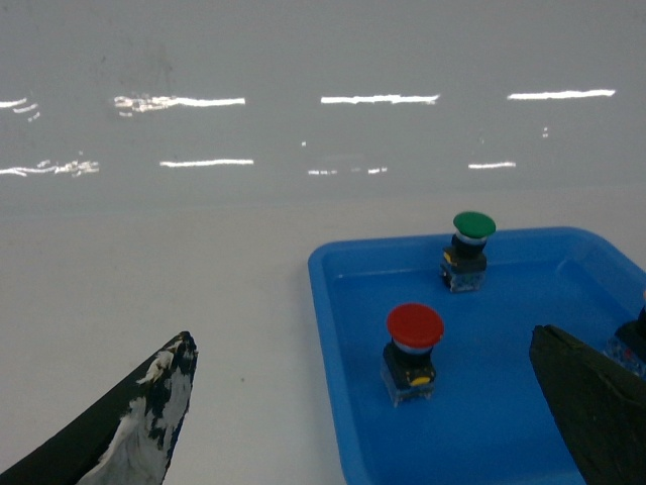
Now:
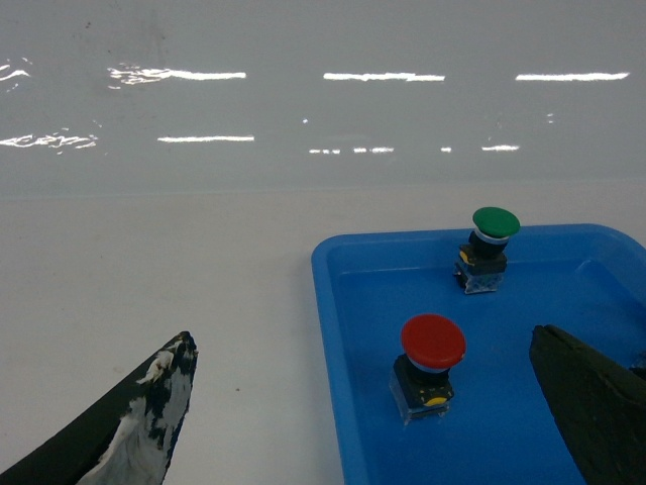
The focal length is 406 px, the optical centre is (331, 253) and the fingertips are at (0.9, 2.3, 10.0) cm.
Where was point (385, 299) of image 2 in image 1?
[376, 298]
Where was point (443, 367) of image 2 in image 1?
[424, 347]
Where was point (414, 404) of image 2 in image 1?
[401, 385]
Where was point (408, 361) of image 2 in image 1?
[394, 345]
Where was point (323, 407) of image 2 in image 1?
[320, 395]
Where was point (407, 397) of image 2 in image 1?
[395, 379]
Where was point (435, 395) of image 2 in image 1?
[419, 375]
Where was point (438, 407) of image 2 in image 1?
[424, 388]
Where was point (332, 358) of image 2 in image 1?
[327, 348]
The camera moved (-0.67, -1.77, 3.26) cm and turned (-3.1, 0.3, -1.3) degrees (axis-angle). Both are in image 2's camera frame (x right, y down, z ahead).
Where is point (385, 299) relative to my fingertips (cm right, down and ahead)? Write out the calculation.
In image 1: (376, 298)
Lens distortion: small
With the camera's turn undone = (376, 298) rotated by (3.1, -0.3, 1.3) degrees = (373, 277)
Parallax in y = 277 - 299 = -22 px
Pixels from centre = 277 - 253 = 24 px
Depth = (focal length * move down - pixels from centre * move ahead) / parallax = (406 * (-1.77) - 24 * 3.26) / (-22) = (-718.62 - 78.24) / (-22) = -796.86 / (-22) = 36.2 cm
Right of the camera = (x - centre x) * depth / focal length = (385 - 331) * 36.2 / 406 = 4.8 cm
Down from the camera = (y - centre y) * depth / focal length = (299 - 253) * 36.2 / 406 = 4.1 cm
From the fingertips = (right, down, depth) - fingertips = (4.8, 4.1, 36.2) - (0.9, 2.3, 10.0) = (3.9, 1.8, 26.2) cm
Between the fingers? no
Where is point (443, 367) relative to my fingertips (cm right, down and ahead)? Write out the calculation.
In image 1: (424, 347)
Lens distortion: small
With the camera's turn undone = (424, 347) rotated by (3.1, -0.3, 1.3) degrees = (419, 326)
Parallax in y = 326 - 367 = -41 px
Pixels from centre = 326 - 253 = 73 px
Depth = (focal length * move down - pixels from centre * move ahead) / parallax = (406 * (-1.77) - 73 * 3.26) / (-41) = (-718.62 - 237.98) / (-41) = -956.6 / (-41) = 23.3 cm
Right of the camera = (x - centre x) * depth / focal length = (443 - 331) * 23.3 / 406 = 6.4 cm
Down from the camera = (y - centre y) * depth / focal length = (367 - 253) * 23.3 / 406 = 6.5 cm
From the fingertips = (right, down, depth) - fingertips = (6.4, 6.5, 23.3) - (0.9, 2.3, 10.0) = (5.5, 4.2, 13.3) cm
Between the fingers? no
